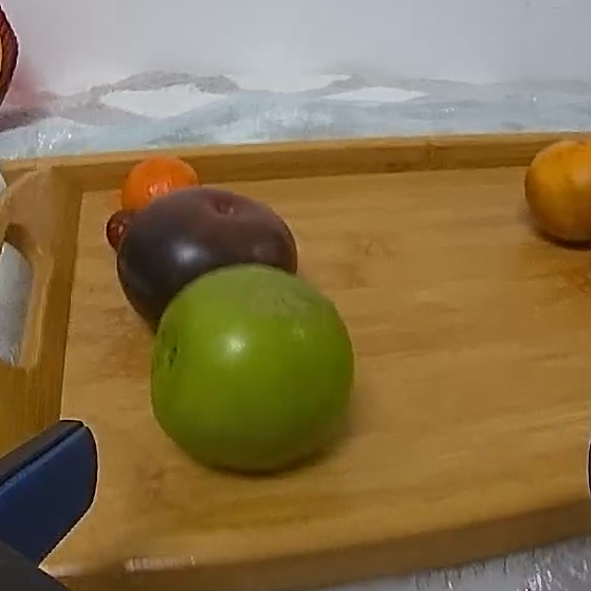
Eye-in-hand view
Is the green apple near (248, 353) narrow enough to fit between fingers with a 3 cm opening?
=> nope
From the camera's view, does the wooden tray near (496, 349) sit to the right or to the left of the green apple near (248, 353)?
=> right
